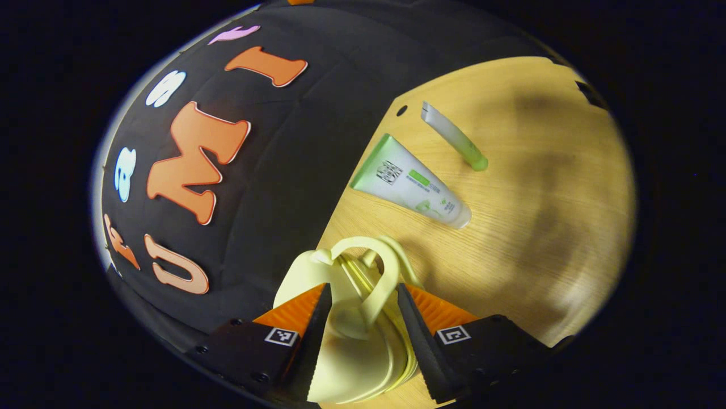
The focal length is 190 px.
Give me the range from the camera to the spot at (295, 248). Use a full sentence.

The depth of the spot at (295, 248) is 0.60 m.

How far away does the spot at (485, 144) sit from the point where this was shot? Use a full sentence.

Seen from the camera, the spot at (485, 144) lies at a depth of 0.22 m.

Tell me the distance between the spot at (320, 119) and the spot at (324, 186). Use a full sentence.

The segment joining the spot at (320, 119) and the spot at (324, 186) has a length of 0.26 m.

